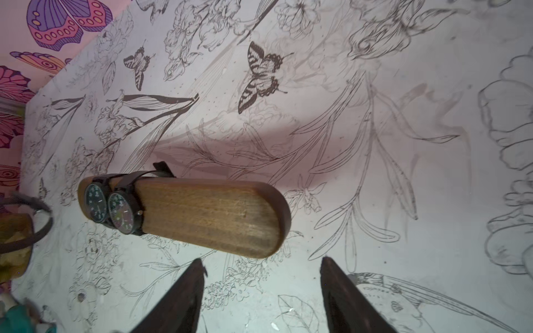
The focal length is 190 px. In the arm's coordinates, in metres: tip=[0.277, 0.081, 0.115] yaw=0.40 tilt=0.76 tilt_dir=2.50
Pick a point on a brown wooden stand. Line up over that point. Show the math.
Brown wooden stand: at (232, 216)
Spot straight below the gripper: (308, 234)
Error right in the image ≈ -0.035 m
Error up in the image ≈ 0.021 m
Image right, in the arm's axes = (cos(yaw), sin(yaw)) = (cos(0.40), sin(0.40)) = (0.921, 0.389)
Image up, in the arm's axes = (-sin(yaw), cos(yaw)) = (-0.389, 0.921)
Move = error right × image right + error up × image up = -0.035 × (0.921, 0.389) + 0.021 × (-0.389, 0.921) = (-0.040, 0.006) m
Target = tip + move = (0.277, 0.081) + (-0.040, 0.006) = (0.237, 0.087) m
Length of the move = √((-0.040)² + 0.006²) = 0.040 m
Lined up already (within 0.02 m)? 0.040 ≥ 0.02, so no
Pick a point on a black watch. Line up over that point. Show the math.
Black watch: at (97, 193)
Spot straight below the gripper: (308, 234)
Error right in the image ≈ -0.193 m
Error up in the image ≈ 0.038 m
Image right, in the arm's axes = (cos(yaw), sin(yaw)) = (cos(0.40), sin(0.40)) = (0.921, 0.389)
Image up, in the arm's axes = (-sin(yaw), cos(yaw)) = (-0.389, 0.921)
Move = error right × image right + error up × image up = -0.193 × (0.921, 0.389) + 0.038 × (-0.389, 0.921) = (-0.193, -0.040) m
Target = tip + move = (0.277, 0.081) + (-0.193, -0.040) = (0.084, 0.041) m
Length of the move = √((-0.193)² + (-0.040)²) = 0.197 m
Lined up already (within 0.02 m)? 0.197 ≥ 0.02, so no
